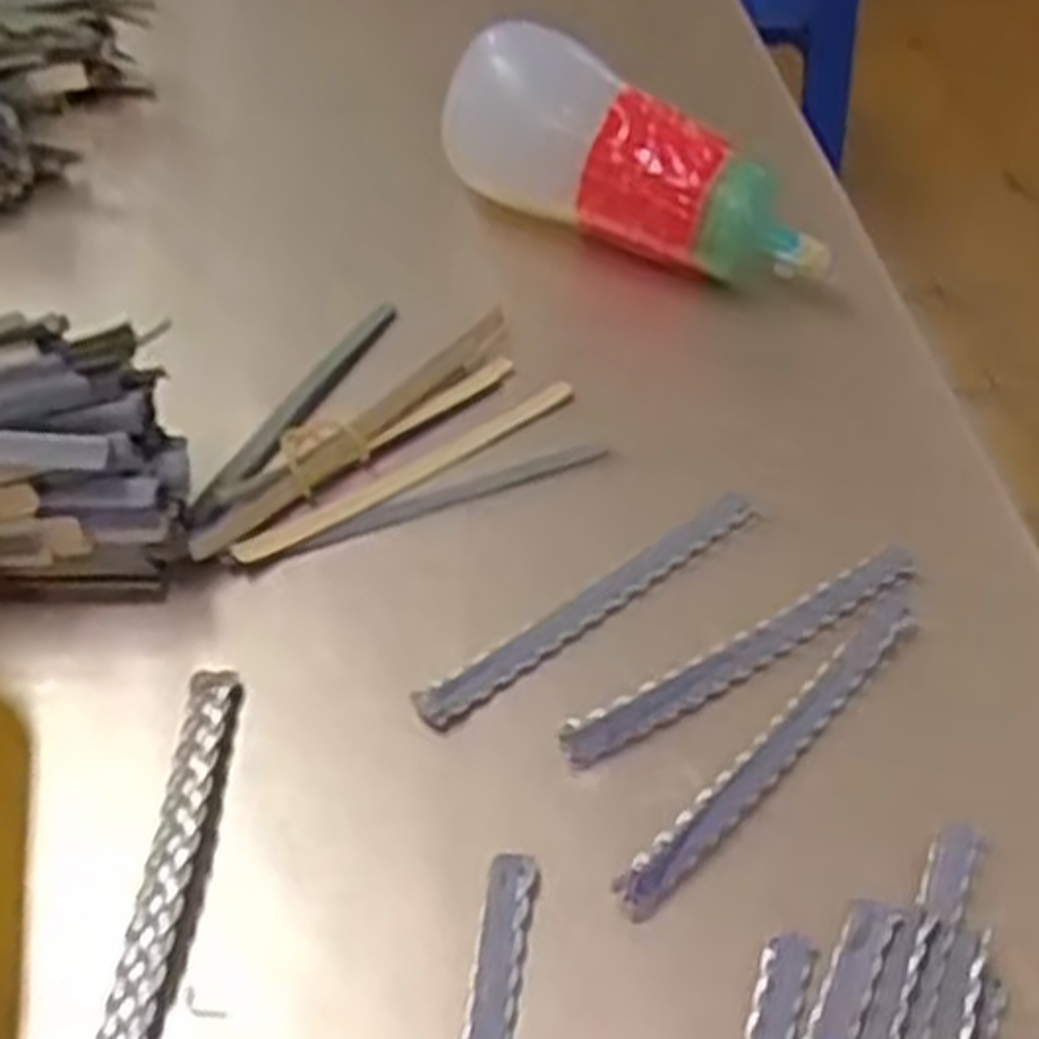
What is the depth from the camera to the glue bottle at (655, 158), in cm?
54.0
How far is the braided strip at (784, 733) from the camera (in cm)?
41.4
